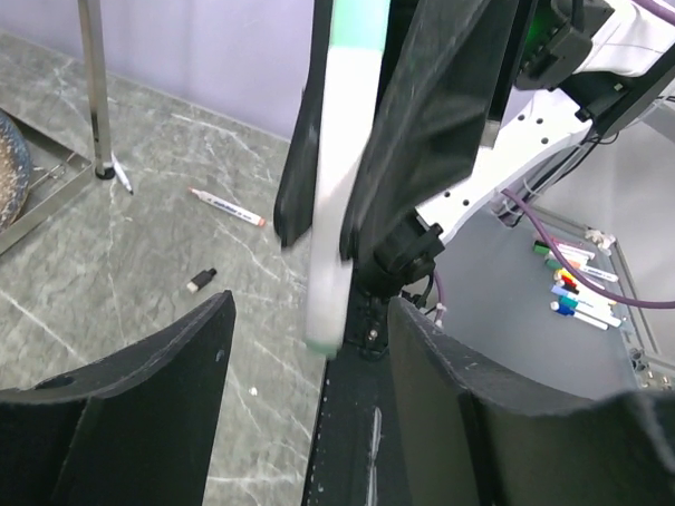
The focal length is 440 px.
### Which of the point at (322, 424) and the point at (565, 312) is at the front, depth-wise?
the point at (322, 424)

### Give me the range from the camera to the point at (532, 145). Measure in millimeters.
456 mm

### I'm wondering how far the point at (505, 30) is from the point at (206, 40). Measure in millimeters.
650 mm

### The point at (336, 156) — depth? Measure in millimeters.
108 mm

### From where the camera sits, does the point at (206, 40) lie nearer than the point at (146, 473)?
no

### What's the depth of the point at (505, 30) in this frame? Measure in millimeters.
134 mm

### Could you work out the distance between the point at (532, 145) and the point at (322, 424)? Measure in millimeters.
368 mm

